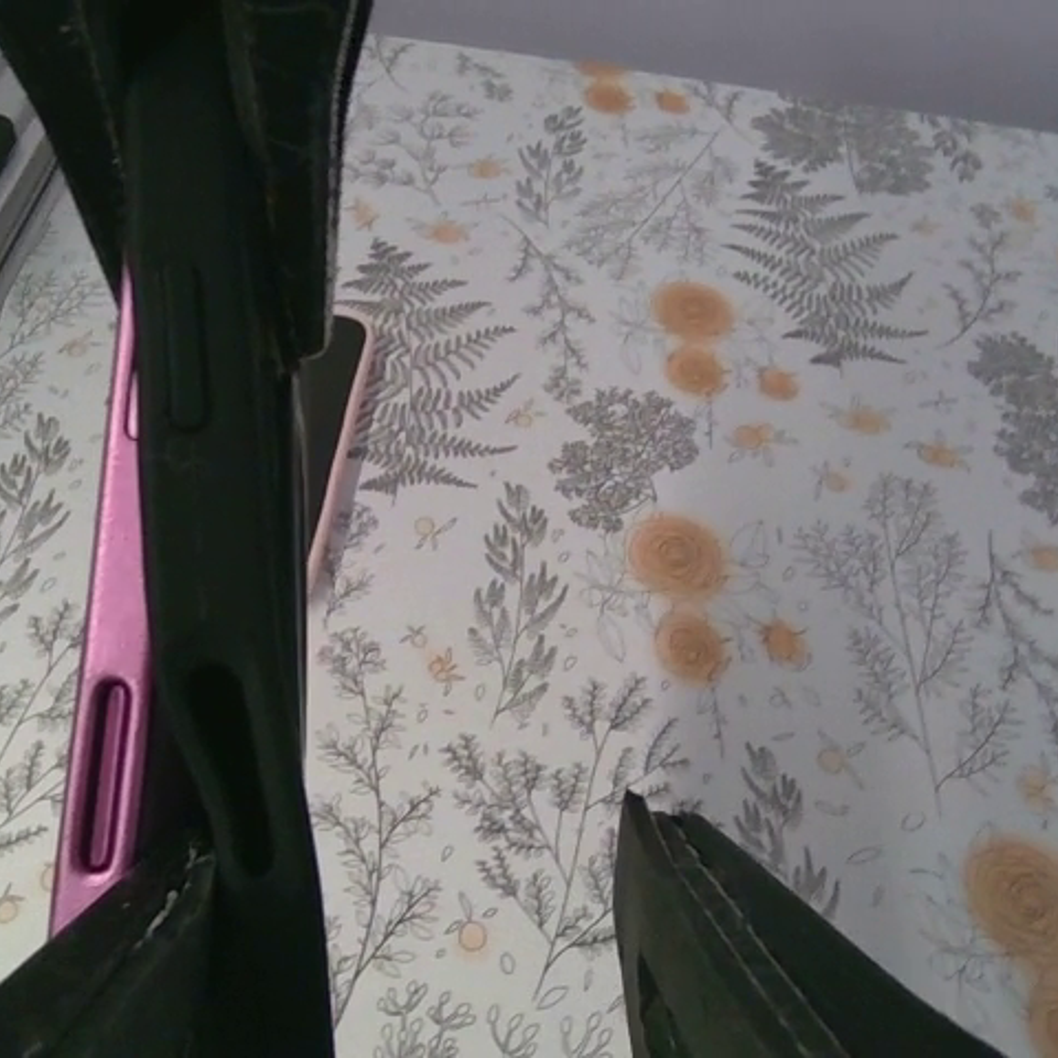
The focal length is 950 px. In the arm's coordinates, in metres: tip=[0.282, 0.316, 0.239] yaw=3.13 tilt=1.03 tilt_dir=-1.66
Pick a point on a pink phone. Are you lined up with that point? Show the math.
Pink phone: at (100, 827)
Where the gripper would land, going straight down: below the picture
Error right in the picture ≈ -0.032 m
Error up in the picture ≈ 0.001 m
Picture right, in the arm's axes = (cos(yaw), sin(yaw)) = (cos(3.13), sin(3.13)) = (-1.000, 0.012)
Picture up, in the arm's axes = (-sin(yaw), cos(yaw)) = (-0.012, -1.000)
Move = error right · picture right + error up · picture up = -0.032 · (-1.000, 0.012) + 0.001 · (-0.012, -1.000) = (0.032, -0.001) m
New position = tip + move = (0.282, 0.316) + (0.032, -0.001) = (0.314, 0.315) m
Distance to move = √(0.032² + (-0.001)²) = 0.032 m
Lined up (within 0.02 m)? 0.032 ≥ 0.02, so no
